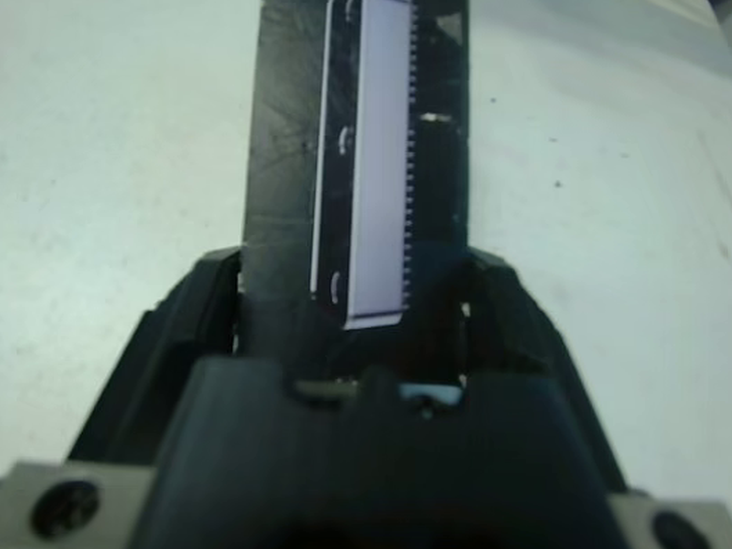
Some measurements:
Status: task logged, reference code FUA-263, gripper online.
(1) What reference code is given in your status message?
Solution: The reference code is FUA-263.
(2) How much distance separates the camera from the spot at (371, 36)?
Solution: ~5.0 in
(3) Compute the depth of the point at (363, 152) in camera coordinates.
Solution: ~4.5 in
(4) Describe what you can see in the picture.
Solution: Your black gripper jaws are on either side of a dark, flat object with a long whitish shape and a row of small tick-like marks on it, above a pale, speckled surface.
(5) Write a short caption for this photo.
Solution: A black gripper holds a dark, flat object over a pale surface.
